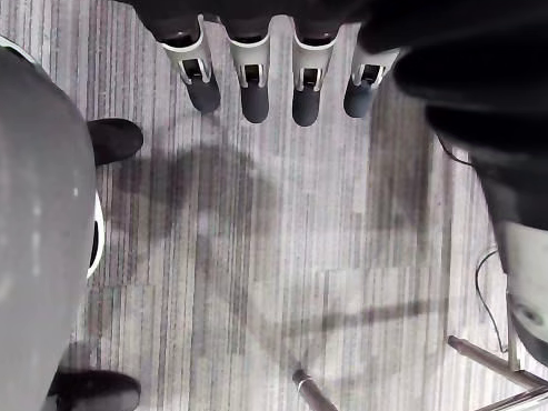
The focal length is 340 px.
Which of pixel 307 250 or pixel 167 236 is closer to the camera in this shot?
pixel 167 236

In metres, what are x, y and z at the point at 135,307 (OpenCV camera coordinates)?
(-0.237, 0.174, 0.604)

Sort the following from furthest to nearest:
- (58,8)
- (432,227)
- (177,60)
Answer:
(432,227) > (58,8) > (177,60)

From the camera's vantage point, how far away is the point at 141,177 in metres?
0.592

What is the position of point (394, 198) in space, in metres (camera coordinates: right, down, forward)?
(0.275, -0.017, 0.759)

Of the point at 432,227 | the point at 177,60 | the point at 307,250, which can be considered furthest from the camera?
the point at 432,227

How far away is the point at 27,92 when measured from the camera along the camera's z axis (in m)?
0.143

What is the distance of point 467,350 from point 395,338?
0.182 m

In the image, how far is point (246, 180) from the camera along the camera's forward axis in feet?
2.131

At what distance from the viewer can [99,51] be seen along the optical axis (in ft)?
1.825

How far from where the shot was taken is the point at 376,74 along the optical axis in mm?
127

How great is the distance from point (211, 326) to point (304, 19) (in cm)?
63.7

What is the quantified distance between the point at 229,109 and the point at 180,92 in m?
0.088

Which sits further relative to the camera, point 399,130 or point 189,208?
point 399,130

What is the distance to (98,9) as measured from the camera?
55.4cm

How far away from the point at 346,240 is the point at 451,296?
345 mm

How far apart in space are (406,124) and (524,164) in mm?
755

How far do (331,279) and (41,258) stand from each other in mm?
632

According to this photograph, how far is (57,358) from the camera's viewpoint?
16.3 centimetres

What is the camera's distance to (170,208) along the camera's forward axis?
24.03 inches

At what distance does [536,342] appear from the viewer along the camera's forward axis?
113mm

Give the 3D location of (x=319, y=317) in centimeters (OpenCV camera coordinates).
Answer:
(9.8, 23.6, 71.7)
